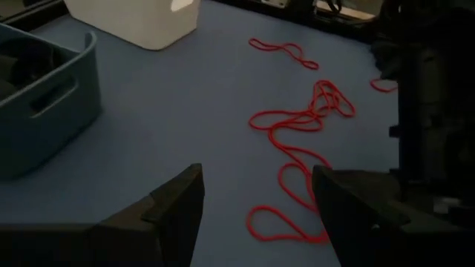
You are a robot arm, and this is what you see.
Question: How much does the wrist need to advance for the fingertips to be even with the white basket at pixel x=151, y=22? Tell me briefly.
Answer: 0.253 m forward.

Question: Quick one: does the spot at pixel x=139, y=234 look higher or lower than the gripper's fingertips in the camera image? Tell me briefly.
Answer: The spot at pixel x=139, y=234 is lower in the camera image.

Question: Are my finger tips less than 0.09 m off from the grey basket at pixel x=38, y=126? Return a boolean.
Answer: False

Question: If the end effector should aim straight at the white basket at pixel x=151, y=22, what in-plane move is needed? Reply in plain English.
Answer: 0.128 m to the left and 0.088 m up, then it's aligned.

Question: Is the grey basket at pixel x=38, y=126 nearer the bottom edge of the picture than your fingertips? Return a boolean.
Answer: False.

